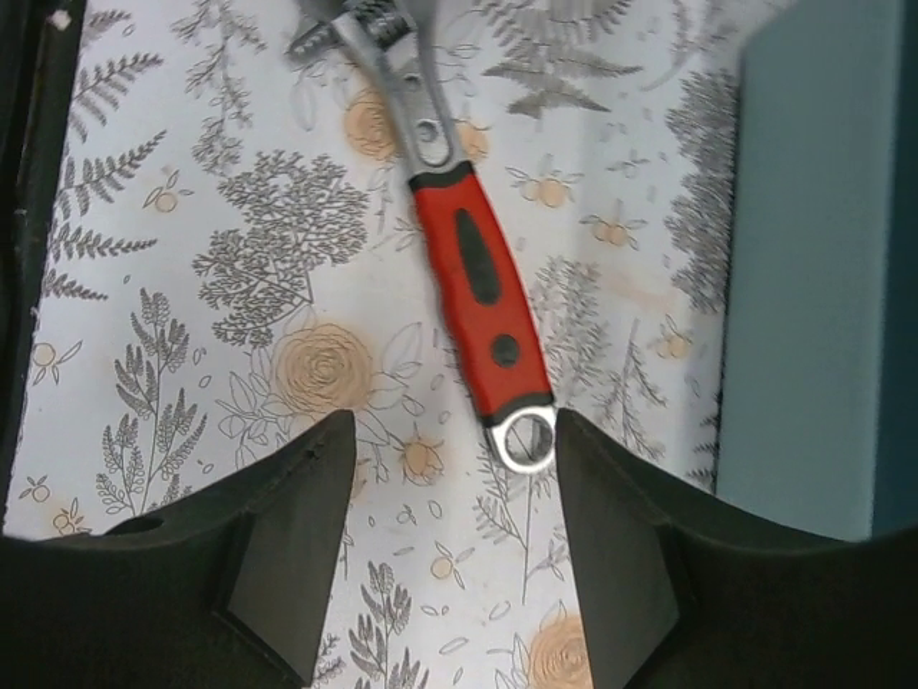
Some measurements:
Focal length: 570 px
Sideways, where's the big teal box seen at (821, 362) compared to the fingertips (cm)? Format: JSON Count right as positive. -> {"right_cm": 13.9}
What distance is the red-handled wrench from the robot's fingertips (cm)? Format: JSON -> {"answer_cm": 9.2}
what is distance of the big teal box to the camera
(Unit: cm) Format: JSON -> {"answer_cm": 21.3}
